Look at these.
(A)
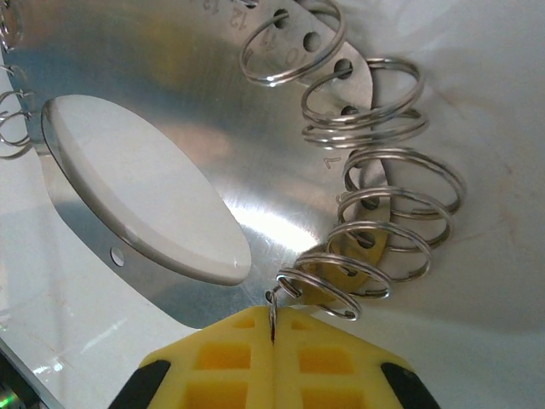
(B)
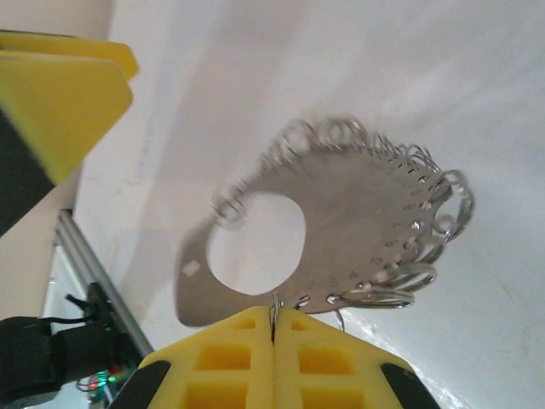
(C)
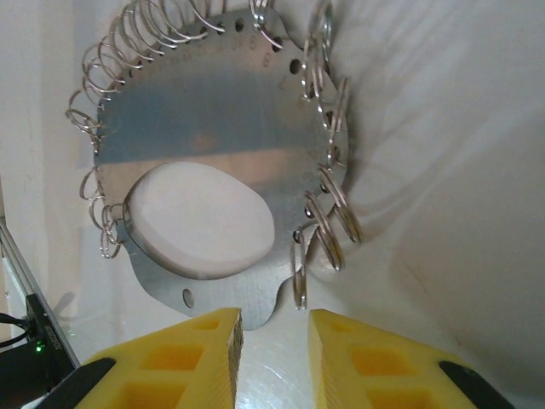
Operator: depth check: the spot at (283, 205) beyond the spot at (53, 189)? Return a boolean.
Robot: False
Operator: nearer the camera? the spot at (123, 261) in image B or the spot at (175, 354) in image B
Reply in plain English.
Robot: The spot at (175, 354) in image B is in front.
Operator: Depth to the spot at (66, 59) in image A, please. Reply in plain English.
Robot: 12.6 centimeters or so.
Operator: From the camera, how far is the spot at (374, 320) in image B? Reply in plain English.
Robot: Maybe 20.0 centimeters.
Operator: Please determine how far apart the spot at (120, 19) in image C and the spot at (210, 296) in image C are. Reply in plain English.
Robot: roughly 14.5 centimeters
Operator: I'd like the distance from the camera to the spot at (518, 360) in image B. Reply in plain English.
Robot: Close to 15.2 centimeters.
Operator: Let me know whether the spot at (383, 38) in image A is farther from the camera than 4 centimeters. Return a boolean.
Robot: True
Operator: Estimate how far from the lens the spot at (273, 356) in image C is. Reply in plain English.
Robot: Close to 12.3 centimeters.
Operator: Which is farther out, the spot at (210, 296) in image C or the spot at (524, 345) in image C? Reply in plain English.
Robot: The spot at (210, 296) in image C sits farther back.
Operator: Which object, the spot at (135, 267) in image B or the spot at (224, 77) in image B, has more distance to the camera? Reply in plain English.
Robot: The spot at (135, 267) in image B, I'd say.
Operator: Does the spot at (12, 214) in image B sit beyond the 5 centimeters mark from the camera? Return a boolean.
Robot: True
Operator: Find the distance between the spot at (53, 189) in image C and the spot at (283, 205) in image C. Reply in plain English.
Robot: Somewhere around 27.8 centimeters.
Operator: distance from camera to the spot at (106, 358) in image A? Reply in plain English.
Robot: Close to 18.3 centimeters.
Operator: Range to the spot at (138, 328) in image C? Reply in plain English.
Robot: It's roughly 20.9 centimeters from the lens.
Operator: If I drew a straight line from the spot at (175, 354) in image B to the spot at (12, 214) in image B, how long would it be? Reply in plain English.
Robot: About 6.9 centimeters apart.
